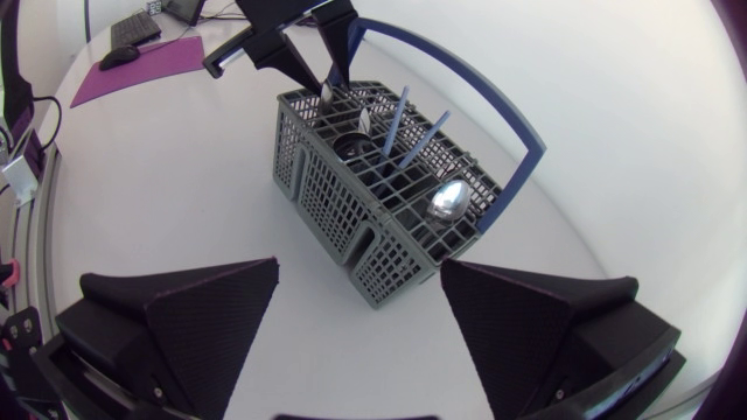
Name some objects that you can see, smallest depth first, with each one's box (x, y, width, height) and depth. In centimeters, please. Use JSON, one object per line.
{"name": "silver metal spoon", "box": [426, 180, 46, 49], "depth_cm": 18.3}
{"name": "gray plastic cutlery basket", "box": [273, 19, 266, 289], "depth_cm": 20.6}
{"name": "silver metal spoon", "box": [319, 80, 15, 36], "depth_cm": 23.7}

